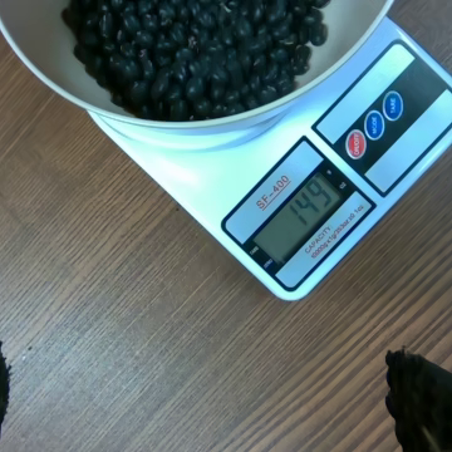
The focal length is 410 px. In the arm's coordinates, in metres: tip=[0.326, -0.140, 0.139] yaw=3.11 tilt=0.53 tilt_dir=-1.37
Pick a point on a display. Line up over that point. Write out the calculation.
Display: pixel (315, 200)
Where the gripper would land: (239, 298)
Error right in the picture ≈ 0.042 m
Error up in the picture ≈ 0.056 m
Picture right, in the arm's axes = (cos(yaw), sin(yaw)) = (cos(3.11), sin(3.11)) = (-1.000, 0.032)
Picture up, in the arm's axes = (-sin(yaw), cos(yaw)) = (-0.032, -1.000)
Move = error right × picture right + error up × picture up = 0.042 × (-1.000, 0.032) + 0.056 × (-0.032, -1.000) = (-0.044, -0.055) m
Target = tip + move = (0.326, -0.140) + (-0.044, -0.055) = (0.282, -0.195) m
Length of the move = √((-0.044)² + (-0.055)²) = 0.070 m
Lined up before the move (within 0.02 m)? 0.070 ≥ 0.02, so no
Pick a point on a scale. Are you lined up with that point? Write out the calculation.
Scale: pixel (288, 193)
Where the gripper would land: (239, 298)
Error right in the picture ≈ 0.027 m
Error up in the picture ≈ 0.060 m
Picture right, in the arm's axes = (cos(yaw), sin(yaw)) = (cos(3.11), sin(3.11)) = (-1.000, 0.032)
Picture up, in the arm's axes = (-sin(yaw), cos(yaw)) = (-0.032, -1.000)
Move = error right × picture right + error up × picture up = 0.027 × (-1.000, 0.032) + 0.060 × (-0.032, -1.000) = (-0.029, -0.059) m
Target = tip + move = (0.326, -0.140) + (-0.029, -0.059) = (0.297, -0.199) m
Length of the move = √((-0.029)² + (-0.059)²) = 0.066 m
Lined up (within 0.02 m)? 0.066 ≥ 0.02, so no
